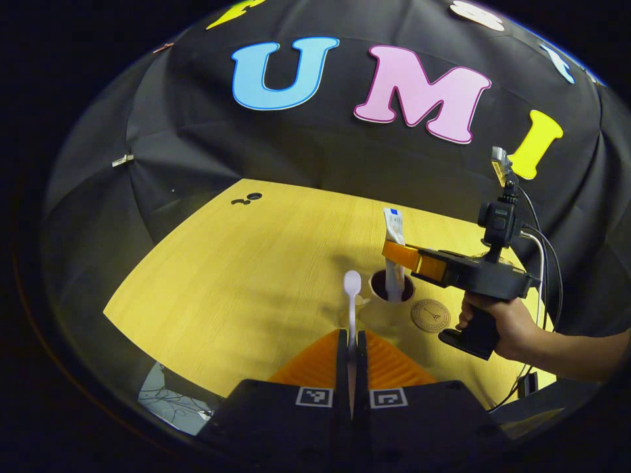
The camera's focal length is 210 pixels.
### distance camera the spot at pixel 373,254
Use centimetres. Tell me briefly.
Roughly 48.3 cm.

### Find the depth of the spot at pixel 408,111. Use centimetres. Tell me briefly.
43.1 cm from the camera.

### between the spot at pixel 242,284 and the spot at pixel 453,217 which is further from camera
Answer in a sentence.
The spot at pixel 453,217 sits farther back.

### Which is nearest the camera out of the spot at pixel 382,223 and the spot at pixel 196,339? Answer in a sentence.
The spot at pixel 196,339 is in front.

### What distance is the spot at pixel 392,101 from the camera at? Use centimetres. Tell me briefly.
Roughly 42.6 cm.

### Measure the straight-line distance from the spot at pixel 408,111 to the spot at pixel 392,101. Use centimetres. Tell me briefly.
Around 5.3 cm.

